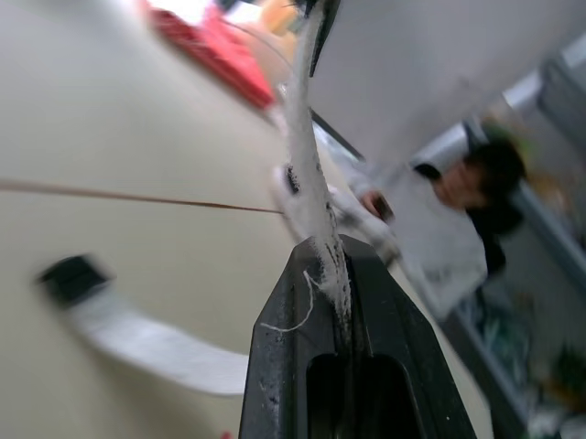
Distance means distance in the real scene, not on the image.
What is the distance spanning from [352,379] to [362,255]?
2.5cm

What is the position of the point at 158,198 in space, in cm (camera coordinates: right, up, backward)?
(-8.0, 1.4, -21.1)

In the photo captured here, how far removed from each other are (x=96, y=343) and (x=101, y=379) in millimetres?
13

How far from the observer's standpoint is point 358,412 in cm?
6.2

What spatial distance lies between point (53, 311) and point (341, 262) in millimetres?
109

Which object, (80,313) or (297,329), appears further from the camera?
(80,313)

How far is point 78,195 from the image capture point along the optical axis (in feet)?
0.54

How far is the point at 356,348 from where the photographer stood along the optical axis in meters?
0.06

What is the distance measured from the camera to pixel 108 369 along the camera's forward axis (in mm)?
126

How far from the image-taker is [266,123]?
52.5 centimetres

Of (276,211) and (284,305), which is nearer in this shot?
(284,305)

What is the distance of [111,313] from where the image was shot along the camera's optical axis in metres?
0.14

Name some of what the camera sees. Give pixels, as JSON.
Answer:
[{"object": "raised white strap", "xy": [303, 155]}]

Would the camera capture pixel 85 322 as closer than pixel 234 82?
Yes

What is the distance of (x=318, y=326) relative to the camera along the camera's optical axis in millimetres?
62

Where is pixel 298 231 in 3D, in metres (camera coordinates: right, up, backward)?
(0.003, -0.011, -0.356)

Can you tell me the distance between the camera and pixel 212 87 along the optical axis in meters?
0.42

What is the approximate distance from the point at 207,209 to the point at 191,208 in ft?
0.05
